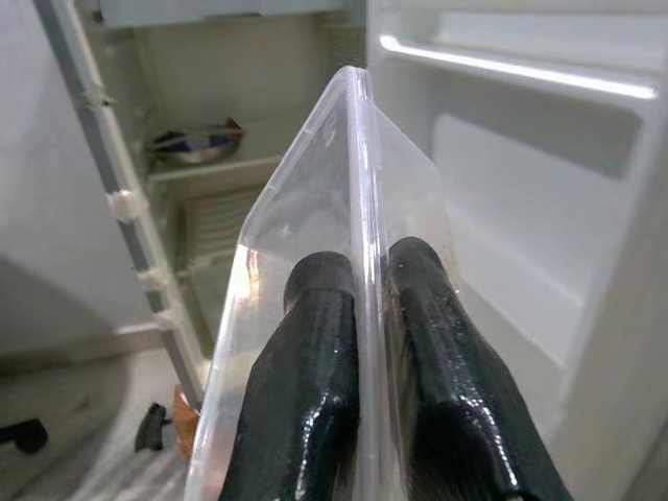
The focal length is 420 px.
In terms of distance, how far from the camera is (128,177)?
56.1 cm

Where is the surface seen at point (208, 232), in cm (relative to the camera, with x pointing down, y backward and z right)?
(-2.4, -79.5, -23.4)

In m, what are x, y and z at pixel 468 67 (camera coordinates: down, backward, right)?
(-0.156, -0.370, 0.118)

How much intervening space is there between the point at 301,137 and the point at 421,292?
0.363 ft

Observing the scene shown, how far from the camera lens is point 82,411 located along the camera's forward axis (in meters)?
1.012

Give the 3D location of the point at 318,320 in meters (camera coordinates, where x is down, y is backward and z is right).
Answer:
(0.012, -0.067, -0.002)

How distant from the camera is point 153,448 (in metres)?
0.928

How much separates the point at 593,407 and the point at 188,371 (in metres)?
0.629

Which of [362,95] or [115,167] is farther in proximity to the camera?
[115,167]

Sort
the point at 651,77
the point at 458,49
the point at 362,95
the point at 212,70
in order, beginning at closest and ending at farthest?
1. the point at 362,95
2. the point at 651,77
3. the point at 458,49
4. the point at 212,70

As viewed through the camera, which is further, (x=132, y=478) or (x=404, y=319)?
(x=132, y=478)

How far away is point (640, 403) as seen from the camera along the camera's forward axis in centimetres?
27.4

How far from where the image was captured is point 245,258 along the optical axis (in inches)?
7.87

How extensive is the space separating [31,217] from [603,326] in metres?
1.093

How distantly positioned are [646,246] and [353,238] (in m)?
0.192

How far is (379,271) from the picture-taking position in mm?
86

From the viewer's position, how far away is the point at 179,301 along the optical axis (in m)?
0.704

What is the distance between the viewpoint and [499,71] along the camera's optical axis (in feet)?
1.084

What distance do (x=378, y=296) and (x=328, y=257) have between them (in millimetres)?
12

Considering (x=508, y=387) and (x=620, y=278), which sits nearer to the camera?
(x=508, y=387)

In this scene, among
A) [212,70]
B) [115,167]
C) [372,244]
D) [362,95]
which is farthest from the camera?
[212,70]

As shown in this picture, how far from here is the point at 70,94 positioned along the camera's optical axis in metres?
0.483

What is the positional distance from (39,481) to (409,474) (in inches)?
44.20
